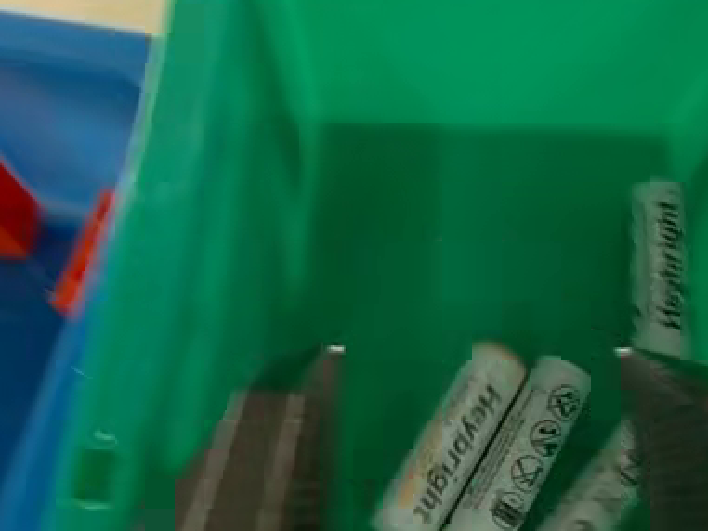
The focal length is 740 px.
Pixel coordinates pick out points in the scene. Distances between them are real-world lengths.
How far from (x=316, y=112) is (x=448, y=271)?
0.06m

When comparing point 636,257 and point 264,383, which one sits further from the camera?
point 636,257

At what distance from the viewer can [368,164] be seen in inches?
8.39

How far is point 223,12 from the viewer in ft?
0.44

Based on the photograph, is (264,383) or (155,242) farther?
(155,242)

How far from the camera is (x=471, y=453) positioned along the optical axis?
0.548 feet

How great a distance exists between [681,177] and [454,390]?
0.09m

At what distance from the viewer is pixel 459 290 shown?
19.7cm

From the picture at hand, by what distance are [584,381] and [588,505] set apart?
1.17 inches

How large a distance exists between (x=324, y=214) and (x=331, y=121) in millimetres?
29

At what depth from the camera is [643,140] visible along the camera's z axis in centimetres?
21.1

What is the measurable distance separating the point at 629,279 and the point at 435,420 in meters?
0.07

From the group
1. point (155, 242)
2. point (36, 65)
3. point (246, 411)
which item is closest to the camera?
point (246, 411)

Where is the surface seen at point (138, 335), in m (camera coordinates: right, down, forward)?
(-0.031, 0.010, 0.107)

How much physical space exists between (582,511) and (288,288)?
91mm

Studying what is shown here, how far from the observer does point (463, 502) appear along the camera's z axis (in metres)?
0.16

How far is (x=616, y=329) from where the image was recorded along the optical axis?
0.19 meters

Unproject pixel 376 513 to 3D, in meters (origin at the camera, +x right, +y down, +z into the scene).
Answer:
(0.005, 0.058, 0.168)

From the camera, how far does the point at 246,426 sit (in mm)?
72

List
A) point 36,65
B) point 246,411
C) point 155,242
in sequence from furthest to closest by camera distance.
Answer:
point 36,65, point 155,242, point 246,411

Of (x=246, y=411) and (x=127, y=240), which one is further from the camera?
(x=127, y=240)

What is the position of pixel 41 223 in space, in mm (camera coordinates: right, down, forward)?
(-90, -12, 215)

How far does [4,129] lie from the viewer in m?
0.20
